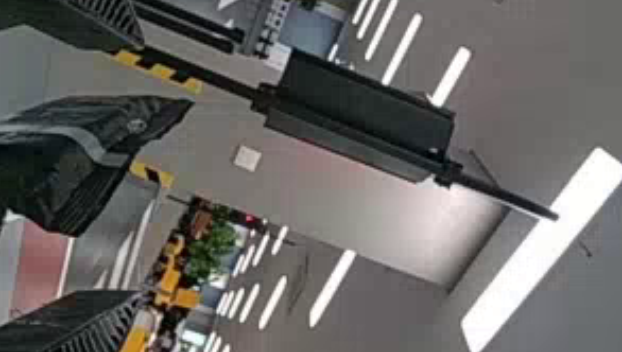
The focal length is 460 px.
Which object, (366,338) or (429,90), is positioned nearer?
(366,338)

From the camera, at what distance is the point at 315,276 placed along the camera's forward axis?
6.060 meters

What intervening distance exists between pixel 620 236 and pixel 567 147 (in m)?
0.623

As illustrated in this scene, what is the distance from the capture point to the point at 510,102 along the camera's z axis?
3008 mm

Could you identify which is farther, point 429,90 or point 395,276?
point 429,90

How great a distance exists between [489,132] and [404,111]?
1.654 metres

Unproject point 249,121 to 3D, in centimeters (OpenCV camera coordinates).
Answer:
(-32.5, -28.6, 242.2)

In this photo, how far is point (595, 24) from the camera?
2.469 metres

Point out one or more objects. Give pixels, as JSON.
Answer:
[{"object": "black packet", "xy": [47, 162]}]

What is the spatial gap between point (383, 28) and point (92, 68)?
6.160 metres

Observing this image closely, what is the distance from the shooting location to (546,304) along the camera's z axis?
2.077 metres

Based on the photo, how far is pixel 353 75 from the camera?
170.0cm

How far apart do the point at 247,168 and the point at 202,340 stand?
805.3cm

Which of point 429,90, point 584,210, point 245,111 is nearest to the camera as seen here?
point 584,210

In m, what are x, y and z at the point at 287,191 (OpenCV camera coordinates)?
(-0.132, 0.089, 2.593)

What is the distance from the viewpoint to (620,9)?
2318 mm

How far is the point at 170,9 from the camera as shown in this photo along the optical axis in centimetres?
245.4

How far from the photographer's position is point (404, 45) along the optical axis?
5.995 metres
